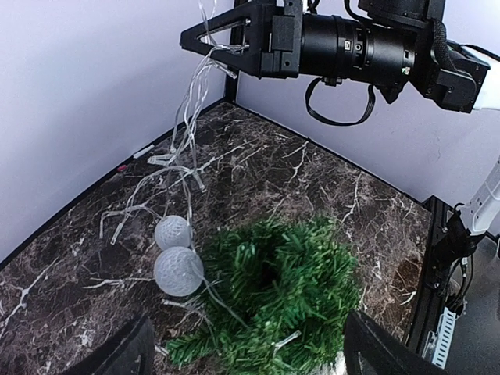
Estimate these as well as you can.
Could you work out the 3D offset from the gripper's fingertips to the white ball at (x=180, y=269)? Three numbers please, in cm, along the camera axes: x right, y down, z forward.

(-6.7, 3.0, 17.0)

Assuming camera axes x right, y down, z forward, what's the position vector of the foliage with respect to the gripper fingertips, in cm?

(2.5, 0.5, 8.4)

